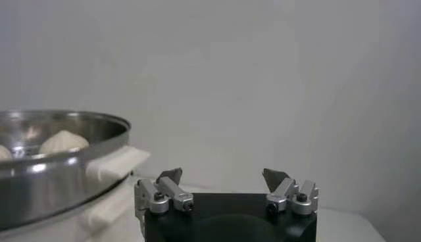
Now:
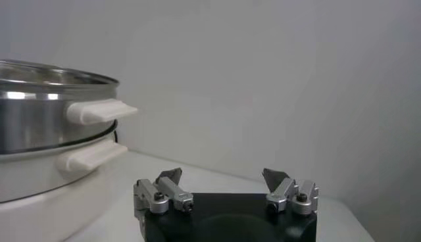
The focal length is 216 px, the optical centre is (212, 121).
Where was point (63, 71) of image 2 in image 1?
[77, 114]
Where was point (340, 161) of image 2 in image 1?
[356, 174]
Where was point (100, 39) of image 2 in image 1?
[108, 72]
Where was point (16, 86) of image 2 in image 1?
[38, 160]
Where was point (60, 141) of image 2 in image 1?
[82, 198]
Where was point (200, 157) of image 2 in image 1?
[214, 179]
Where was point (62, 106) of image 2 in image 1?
[81, 168]
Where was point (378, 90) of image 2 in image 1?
[389, 101]
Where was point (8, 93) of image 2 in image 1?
[32, 167]
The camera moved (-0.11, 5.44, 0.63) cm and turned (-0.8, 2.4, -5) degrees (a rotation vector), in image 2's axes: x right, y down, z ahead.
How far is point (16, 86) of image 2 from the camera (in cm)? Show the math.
In image 1: (38, 160)
Lens distortion: small
Corrected for the turn = (38, 160) rotated by (0.8, -2.4, 5) degrees = (20, 142)
Disparity in y = 142 − 86 = 56 px
Pixels from centre = 142 − 121 = 21 px
Depth = (focal length × move down − pixels from centre × move ahead) ÷ disparity = (216 × 5.44 − 21 × 0.63) ÷ 56 = (1175.04 − 13.23) ÷ 56 = 1161.81 ÷ 56 = 20.7 cm
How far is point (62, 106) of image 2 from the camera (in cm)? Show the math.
In image 1: (81, 168)
Lens distortion: small
Corrected for the turn = (81, 168) rotated by (0.8, -2.4, 5) degrees = (65, 154)
Disparity in y = 154 − 106 = 48 px
Pixels from centre = 154 − 121 = 33 px
Depth = (focal length × move down − pixels from centre × move ahead) ÷ disparity = (216 × 5.44 − 33 × 0.63) ÷ 48 = (1175.04 − 20.79) ÷ 48 = 1154.25 ÷ 48 = 24.0 cm
